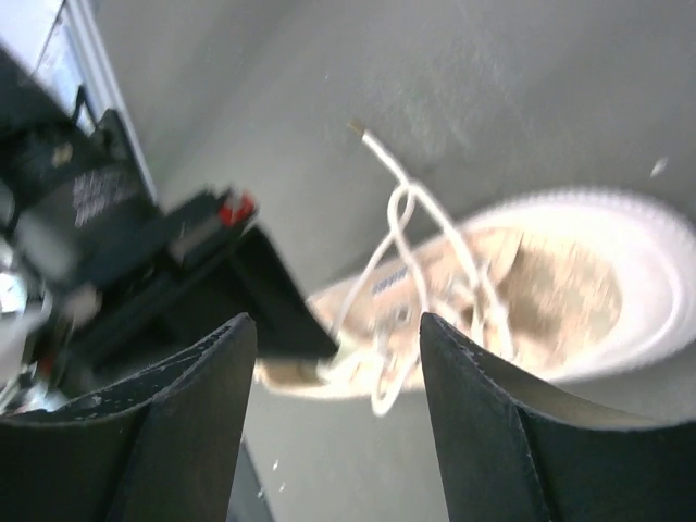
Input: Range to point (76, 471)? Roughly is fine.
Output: Roughly 5 cm.
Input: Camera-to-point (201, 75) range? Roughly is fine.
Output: Roughly 42 cm.
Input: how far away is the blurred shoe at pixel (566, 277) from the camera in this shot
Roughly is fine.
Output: Roughly 20 cm.
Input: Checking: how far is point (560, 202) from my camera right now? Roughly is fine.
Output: Roughly 21 cm.
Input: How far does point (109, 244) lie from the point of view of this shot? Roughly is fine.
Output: Roughly 16 cm.
